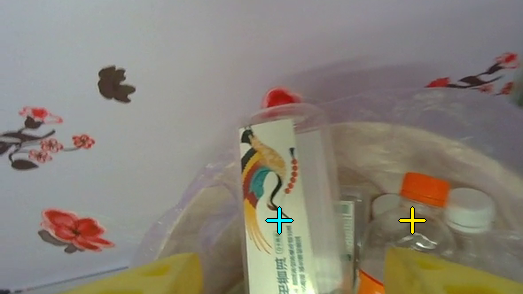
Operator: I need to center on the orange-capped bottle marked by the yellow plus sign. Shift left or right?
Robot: right
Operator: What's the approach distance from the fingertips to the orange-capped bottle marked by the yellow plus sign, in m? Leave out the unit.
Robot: 0.117
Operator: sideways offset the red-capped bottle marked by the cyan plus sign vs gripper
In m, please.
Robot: left by 0.006
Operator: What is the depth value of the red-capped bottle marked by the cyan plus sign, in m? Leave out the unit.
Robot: 0.199
